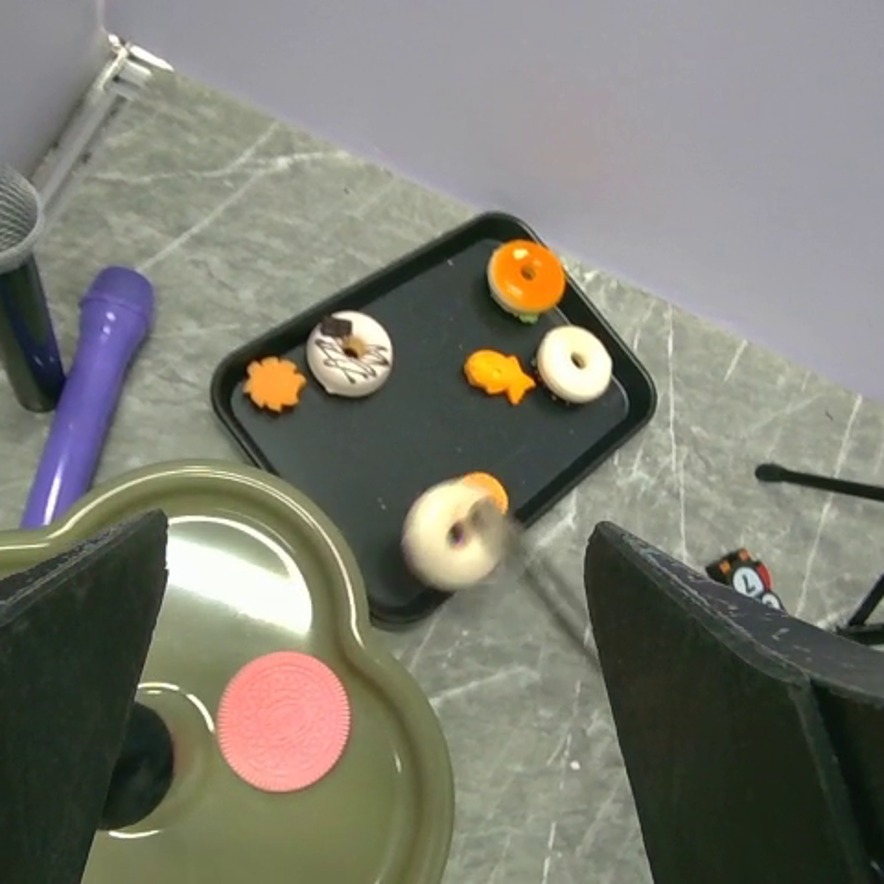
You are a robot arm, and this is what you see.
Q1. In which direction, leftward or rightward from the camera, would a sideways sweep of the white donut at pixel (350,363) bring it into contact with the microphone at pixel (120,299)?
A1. leftward

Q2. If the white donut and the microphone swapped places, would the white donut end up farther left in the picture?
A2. yes

